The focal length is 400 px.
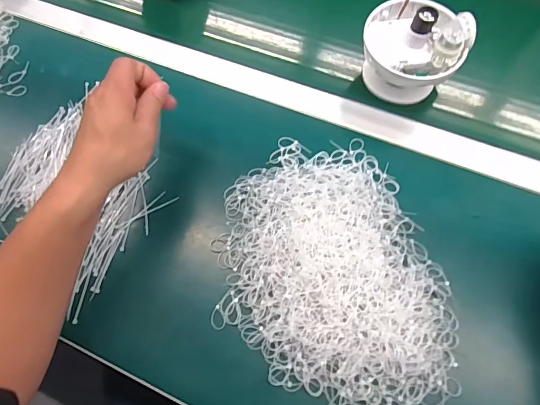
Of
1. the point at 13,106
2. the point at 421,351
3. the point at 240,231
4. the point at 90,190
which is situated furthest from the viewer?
the point at 13,106

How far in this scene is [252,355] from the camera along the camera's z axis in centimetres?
41.8

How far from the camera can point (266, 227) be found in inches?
17.31

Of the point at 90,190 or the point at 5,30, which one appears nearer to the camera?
the point at 90,190

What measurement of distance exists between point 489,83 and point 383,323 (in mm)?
779

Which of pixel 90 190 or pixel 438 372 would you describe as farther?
pixel 438 372

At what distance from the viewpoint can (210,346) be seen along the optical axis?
42.3 cm

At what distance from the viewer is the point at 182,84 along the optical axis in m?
0.50

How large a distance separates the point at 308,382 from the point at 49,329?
23.9 cm

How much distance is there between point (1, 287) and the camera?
0.30 m

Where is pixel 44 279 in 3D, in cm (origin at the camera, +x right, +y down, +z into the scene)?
(-18.4, 6.2, 32.6)

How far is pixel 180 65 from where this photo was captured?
1.886ft

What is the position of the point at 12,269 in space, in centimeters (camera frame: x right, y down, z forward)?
(-19.8, 5.0, 30.4)

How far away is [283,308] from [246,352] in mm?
57

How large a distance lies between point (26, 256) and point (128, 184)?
17.6 centimetres

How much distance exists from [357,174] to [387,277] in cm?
11.7

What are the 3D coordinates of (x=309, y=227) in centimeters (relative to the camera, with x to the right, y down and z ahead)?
(3.9, 2.3, 42.3)

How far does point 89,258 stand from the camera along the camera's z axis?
17.33 inches

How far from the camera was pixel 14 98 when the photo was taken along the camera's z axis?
1.663 ft

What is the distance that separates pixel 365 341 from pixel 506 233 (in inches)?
7.57

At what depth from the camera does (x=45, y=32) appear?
0.54 metres

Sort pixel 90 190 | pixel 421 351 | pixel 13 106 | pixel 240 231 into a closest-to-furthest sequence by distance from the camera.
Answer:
pixel 90 190, pixel 421 351, pixel 240 231, pixel 13 106
